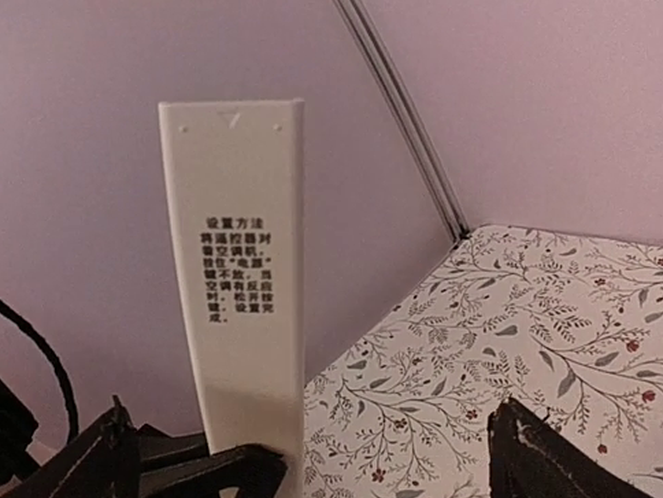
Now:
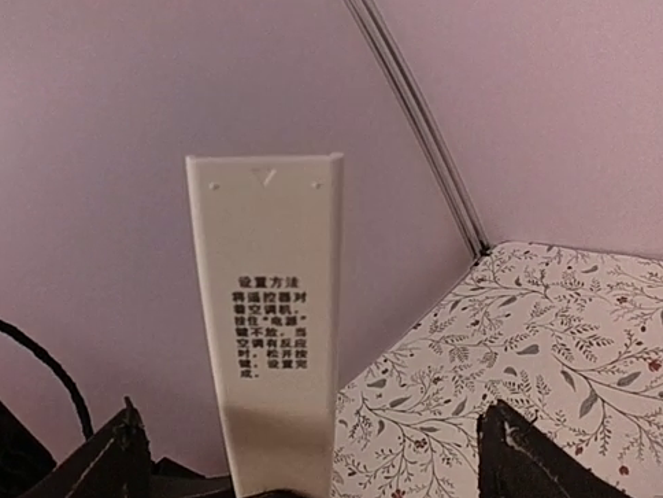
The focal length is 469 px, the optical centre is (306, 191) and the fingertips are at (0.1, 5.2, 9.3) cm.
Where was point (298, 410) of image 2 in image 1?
[266, 358]
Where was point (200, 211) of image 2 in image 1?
[171, 154]
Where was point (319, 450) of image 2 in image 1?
[290, 404]
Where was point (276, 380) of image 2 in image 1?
[243, 325]
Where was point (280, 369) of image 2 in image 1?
[247, 313]
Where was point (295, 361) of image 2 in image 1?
[261, 305]
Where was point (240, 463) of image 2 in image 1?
[213, 418]
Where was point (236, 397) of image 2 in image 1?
[206, 344]
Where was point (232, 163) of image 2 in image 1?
[200, 107]
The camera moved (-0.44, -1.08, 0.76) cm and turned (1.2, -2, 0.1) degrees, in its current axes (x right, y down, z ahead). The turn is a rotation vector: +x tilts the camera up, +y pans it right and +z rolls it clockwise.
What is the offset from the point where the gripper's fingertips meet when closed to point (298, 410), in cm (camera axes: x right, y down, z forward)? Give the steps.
Match in image 1: (266, 358)
Lens distortion: too large to triangulate
Depth by eye ~ 10.3 cm
Right of the camera ~ -0.2 cm
Down from the camera ~ 5.2 cm
From the fingertips = (right, down, depth) - fingertips = (-0.2, 5.2, 10.3) - (0.1, 5.2, 9.3) = (-0.3, 0.0, 1.0) cm
Between the fingers? maybe
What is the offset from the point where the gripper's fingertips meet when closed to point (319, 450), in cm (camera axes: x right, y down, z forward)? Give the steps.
Match in image 1: (290, 404)
Lens distortion: too large to triangulate
Depth by eye ~ 10.9 cm
Right of the camera ~ 0.3 cm
Down from the camera ~ 6.7 cm
From the fingertips = (right, down, depth) - fingertips = (0.3, 6.7, 10.9) - (0.1, 5.2, 9.3) = (0.2, 1.5, 1.6) cm
Between the fingers? no
